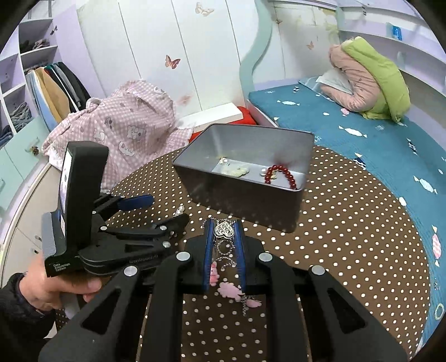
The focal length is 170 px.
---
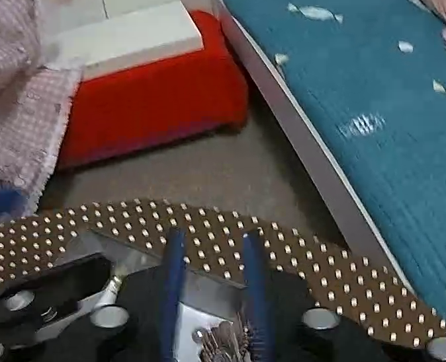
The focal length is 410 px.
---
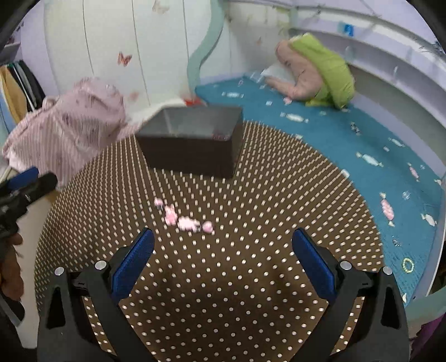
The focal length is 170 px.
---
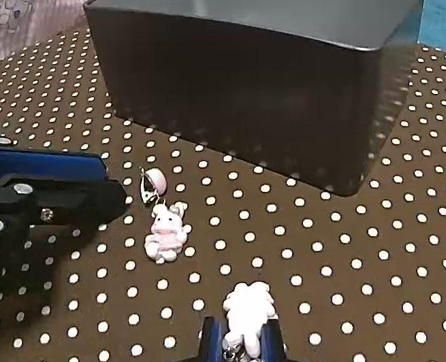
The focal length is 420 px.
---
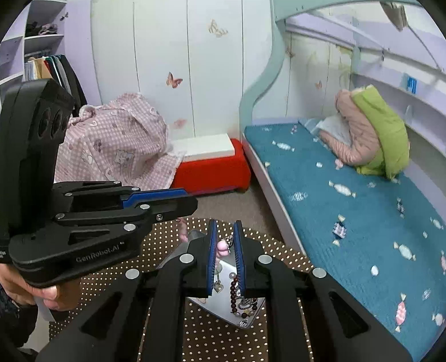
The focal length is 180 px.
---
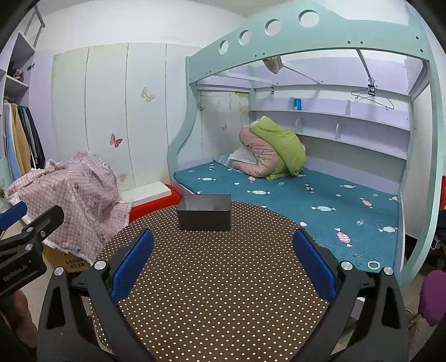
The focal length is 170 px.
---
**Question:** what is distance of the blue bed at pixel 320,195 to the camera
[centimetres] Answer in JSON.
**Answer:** {"estimate_cm": 117.2}

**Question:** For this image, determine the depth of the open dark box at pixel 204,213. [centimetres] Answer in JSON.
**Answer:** {"estimate_cm": 43.8}

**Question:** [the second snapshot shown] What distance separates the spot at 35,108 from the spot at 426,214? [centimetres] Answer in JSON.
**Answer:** {"estimate_cm": 102.2}

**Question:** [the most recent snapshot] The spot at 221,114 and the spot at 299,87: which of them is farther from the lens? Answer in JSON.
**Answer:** {"estimate": "spot at 221,114"}

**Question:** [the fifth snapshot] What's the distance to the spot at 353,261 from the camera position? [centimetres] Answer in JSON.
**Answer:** {"estimate_cm": 47.8}

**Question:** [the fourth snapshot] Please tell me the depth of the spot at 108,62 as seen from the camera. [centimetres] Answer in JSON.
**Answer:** {"estimate_cm": 20.4}

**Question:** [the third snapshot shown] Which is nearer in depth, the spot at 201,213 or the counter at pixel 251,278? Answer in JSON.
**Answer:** {"estimate": "counter at pixel 251,278"}

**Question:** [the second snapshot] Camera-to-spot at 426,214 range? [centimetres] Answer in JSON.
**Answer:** {"estimate_cm": 61.7}

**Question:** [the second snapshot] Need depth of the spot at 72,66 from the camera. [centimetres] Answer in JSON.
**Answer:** {"estimate_cm": 110.2}

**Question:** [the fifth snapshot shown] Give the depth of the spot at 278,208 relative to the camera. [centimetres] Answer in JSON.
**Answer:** {"estimate_cm": 82.6}

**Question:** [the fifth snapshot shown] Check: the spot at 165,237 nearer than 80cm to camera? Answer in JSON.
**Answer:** {"estimate": true}

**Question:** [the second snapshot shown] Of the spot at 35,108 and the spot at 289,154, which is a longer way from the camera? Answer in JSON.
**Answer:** {"estimate": "spot at 289,154"}

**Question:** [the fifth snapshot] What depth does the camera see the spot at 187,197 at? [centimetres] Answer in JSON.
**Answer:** {"estimate_cm": 14.0}

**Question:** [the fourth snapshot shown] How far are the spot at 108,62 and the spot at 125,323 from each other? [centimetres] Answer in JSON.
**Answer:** {"estimate_cm": 13.0}

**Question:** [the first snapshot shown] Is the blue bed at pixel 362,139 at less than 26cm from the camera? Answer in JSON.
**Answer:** {"estimate": false}

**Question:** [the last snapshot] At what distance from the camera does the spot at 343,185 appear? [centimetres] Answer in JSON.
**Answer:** {"estimate_cm": 129.0}

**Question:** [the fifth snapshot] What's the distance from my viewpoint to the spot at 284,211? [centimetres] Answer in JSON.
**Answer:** {"estimate_cm": 76.1}

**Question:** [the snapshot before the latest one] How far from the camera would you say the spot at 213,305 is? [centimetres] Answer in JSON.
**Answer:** {"estimate_cm": 21.9}

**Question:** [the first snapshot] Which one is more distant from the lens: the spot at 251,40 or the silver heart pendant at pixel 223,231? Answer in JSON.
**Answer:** {"estimate": "spot at 251,40"}

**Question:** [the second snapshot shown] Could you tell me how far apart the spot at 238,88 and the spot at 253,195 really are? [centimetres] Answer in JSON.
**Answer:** {"estimate_cm": 33.4}

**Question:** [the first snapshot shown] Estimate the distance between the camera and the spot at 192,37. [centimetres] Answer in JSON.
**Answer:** {"estimate_cm": 94.4}

